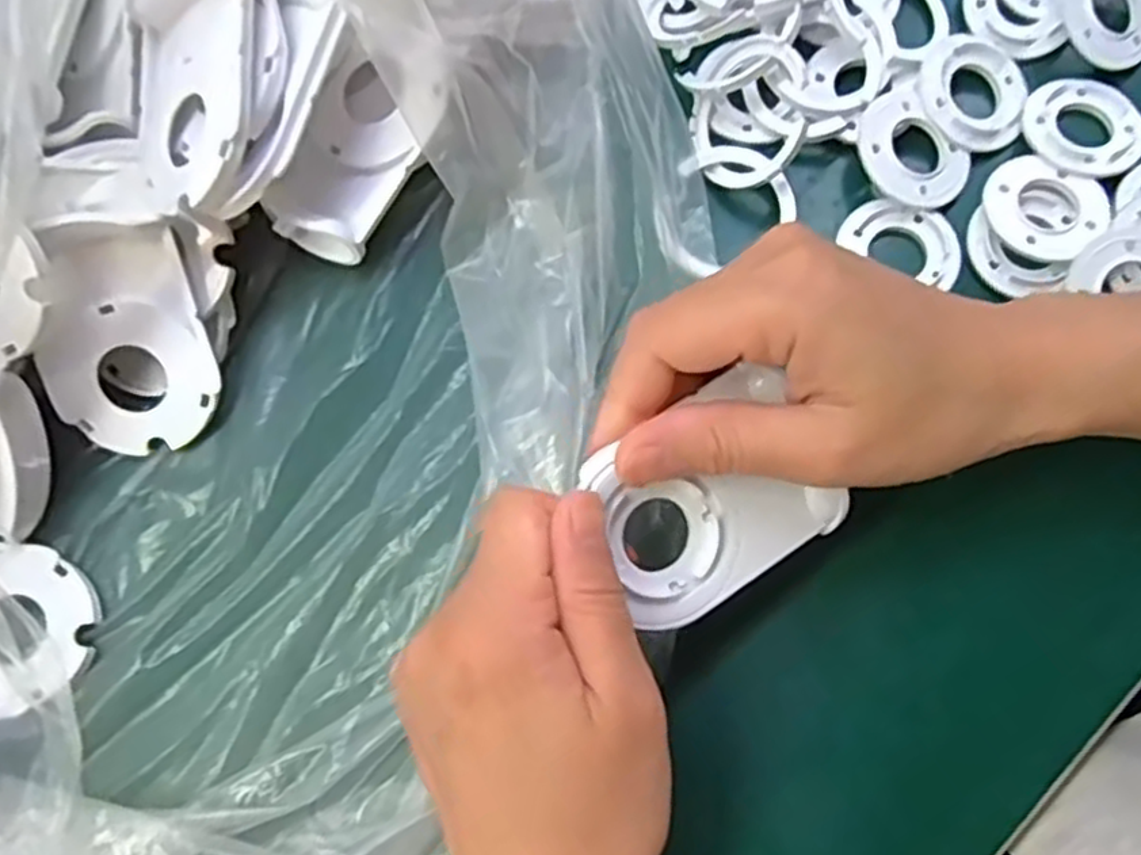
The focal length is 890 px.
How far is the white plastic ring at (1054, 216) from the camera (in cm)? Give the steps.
Edges: (981, 205), (1110, 205)
True size ≈ 4.7 cm
Size in the image = 1110 - 981 = 129 px
Distance from the camera = focal length × true size / size in the image = 890 × 4.7 / 129 = 32.4 cm
